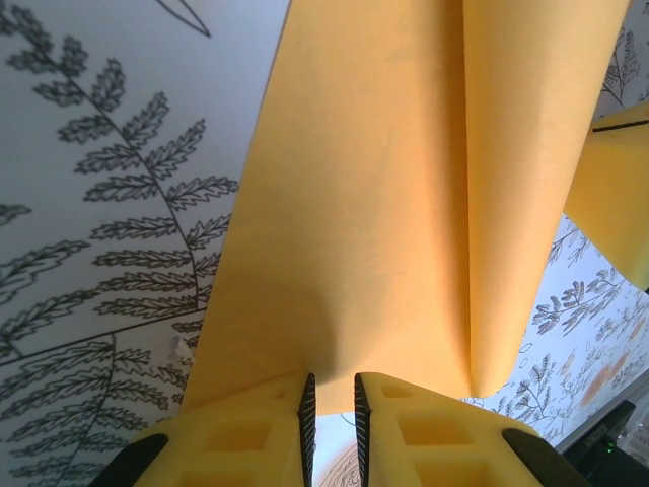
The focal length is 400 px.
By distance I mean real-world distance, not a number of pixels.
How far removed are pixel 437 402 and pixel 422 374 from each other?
5.1 cm

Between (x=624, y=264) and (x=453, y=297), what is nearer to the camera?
(x=624, y=264)

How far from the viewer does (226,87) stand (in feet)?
0.18

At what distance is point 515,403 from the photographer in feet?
0.65

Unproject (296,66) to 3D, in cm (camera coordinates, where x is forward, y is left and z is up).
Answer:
(6.1, 0.5, 2.8)

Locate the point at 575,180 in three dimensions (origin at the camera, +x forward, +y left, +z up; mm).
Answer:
(102, -65, 17)

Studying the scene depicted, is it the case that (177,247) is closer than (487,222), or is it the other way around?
(177,247)

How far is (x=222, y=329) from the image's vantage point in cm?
7.3

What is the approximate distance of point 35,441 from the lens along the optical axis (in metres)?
0.06

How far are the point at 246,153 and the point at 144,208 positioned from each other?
0.02 m

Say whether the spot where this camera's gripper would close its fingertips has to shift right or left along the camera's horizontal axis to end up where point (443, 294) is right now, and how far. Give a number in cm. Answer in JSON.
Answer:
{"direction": "right", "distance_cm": 3.0}

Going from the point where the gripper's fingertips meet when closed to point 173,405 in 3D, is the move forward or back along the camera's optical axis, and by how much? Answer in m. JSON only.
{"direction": "back", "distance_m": 0.020}

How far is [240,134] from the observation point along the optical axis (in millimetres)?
60

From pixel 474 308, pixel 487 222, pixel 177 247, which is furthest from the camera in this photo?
pixel 474 308

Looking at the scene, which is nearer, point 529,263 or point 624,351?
point 529,263

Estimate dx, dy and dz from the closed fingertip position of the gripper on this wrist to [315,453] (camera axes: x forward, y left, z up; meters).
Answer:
(0.015, 0.005, -0.023)

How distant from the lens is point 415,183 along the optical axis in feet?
0.28

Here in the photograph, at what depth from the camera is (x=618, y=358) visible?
308mm

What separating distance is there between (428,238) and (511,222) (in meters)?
0.02

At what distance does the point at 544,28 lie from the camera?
62 mm

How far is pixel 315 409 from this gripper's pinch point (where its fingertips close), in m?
0.008

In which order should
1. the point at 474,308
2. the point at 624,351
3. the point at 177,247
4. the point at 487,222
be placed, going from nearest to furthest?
1. the point at 177,247
2. the point at 487,222
3. the point at 474,308
4. the point at 624,351

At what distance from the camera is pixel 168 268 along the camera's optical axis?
0.06 metres

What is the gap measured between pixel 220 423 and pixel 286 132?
5.1cm

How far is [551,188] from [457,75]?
0.03m

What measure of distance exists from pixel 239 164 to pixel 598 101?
11.9cm

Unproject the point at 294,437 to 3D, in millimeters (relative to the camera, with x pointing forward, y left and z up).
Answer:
(63, 5, -31)
